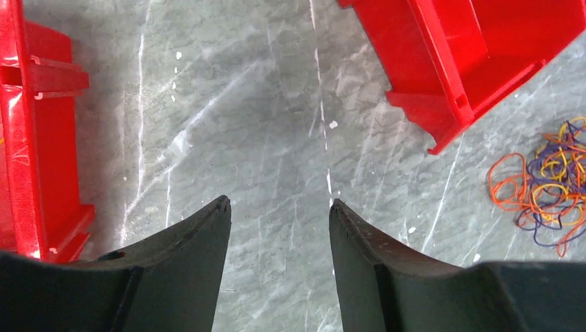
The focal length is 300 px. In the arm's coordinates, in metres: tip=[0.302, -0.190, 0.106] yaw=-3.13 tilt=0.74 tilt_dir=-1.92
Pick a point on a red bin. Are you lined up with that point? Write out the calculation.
Red bin: at (462, 48)
Where the gripper would land, going straight down: (247, 166)
Offset right in the image ~ 0.191 m
Offset up in the image ~ 0.100 m
Image right, in the arm's axes = (cos(yaw), sin(yaw)) = (cos(-3.13), sin(-3.13)) = (-1.000, -0.012)
Image up, in the arm's axes = (-sin(yaw), cos(yaw)) = (0.012, -1.000)
Move = offset right * image right + offset up * image up = 0.191 * (-1.000, -0.012) + 0.100 * (0.012, -1.000) = (-0.190, -0.102) m
Goal = tip + move = (0.302, -0.190) + (-0.190, -0.102) = (0.112, -0.292) m
Distance to move = sqrt((-0.190)**2 + (-0.102)**2) = 0.216 m
Lined up (within 0.02 m)? 0.216 >= 0.02, so no
